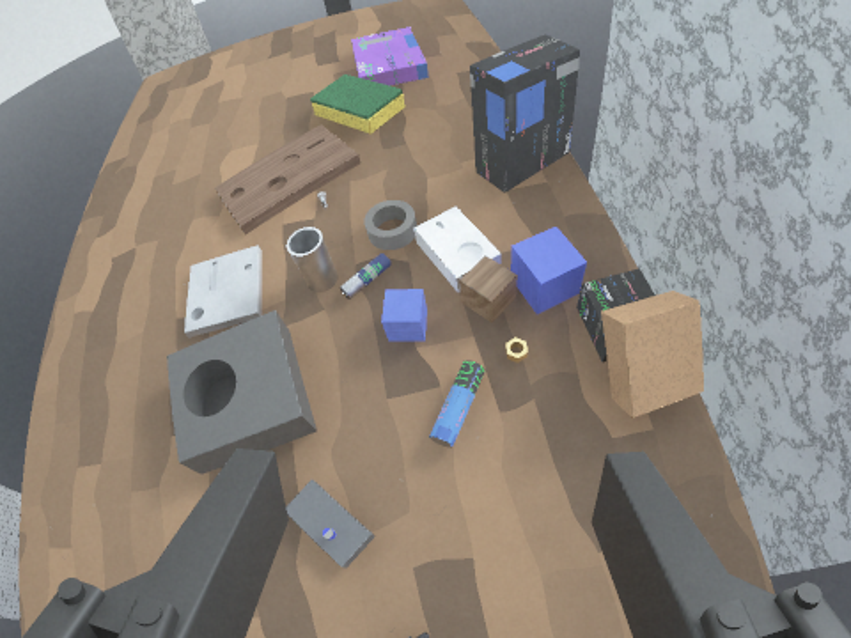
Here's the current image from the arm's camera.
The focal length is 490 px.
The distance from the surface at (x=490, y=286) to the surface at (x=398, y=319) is 0.076 m.
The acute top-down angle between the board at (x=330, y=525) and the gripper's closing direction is 39°.
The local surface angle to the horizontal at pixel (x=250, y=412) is 0°.
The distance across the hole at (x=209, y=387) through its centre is 0.050 m.
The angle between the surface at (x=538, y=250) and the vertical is 90°.
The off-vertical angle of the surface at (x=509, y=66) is 90°.
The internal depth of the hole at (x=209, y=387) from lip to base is 0.033 m.
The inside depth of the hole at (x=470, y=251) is 0.005 m.
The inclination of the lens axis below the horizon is 57°.
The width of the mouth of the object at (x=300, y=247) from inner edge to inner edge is 0.027 m.
